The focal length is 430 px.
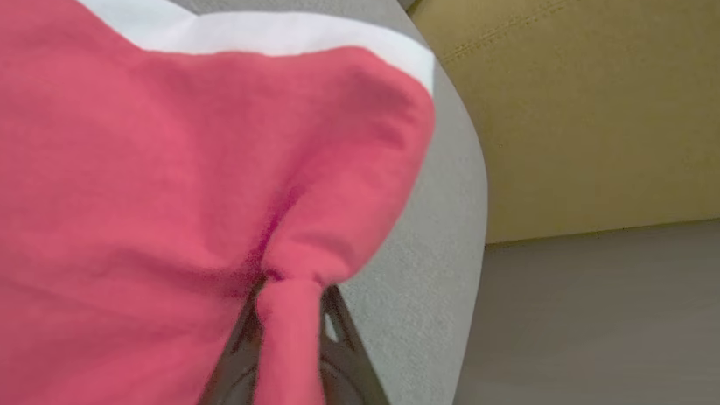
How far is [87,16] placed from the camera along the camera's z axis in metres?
0.136

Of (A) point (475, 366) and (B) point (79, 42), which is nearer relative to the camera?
(B) point (79, 42)

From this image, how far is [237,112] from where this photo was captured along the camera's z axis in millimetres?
142

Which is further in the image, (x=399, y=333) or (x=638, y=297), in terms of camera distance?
(x=638, y=297)

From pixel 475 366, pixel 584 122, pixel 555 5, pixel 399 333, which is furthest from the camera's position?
pixel 475 366

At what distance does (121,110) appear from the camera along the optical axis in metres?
0.135

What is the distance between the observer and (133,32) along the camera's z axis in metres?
0.147

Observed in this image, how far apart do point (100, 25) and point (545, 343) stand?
524mm

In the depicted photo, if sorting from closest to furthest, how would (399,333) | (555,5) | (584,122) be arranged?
1. (399,333)
2. (555,5)
3. (584,122)

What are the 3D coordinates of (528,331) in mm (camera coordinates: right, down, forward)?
(196, 152, 529)

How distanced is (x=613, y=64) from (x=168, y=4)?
1.103ft

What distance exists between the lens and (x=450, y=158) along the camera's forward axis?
0.341 m

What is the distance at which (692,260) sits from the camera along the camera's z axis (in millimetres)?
474

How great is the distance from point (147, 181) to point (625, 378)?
1.596 feet

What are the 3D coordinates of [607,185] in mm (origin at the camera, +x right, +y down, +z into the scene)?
(239, -14, 467)

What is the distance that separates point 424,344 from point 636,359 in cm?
30.3

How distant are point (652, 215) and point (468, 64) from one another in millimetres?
256

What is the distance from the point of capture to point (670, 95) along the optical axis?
37.5cm

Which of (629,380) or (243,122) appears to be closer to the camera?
(243,122)

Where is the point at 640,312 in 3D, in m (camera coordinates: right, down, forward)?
(0.283, 0.114, 0.474)

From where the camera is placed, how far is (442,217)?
31.0cm

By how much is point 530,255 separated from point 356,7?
414 mm

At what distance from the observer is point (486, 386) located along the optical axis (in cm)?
53.5
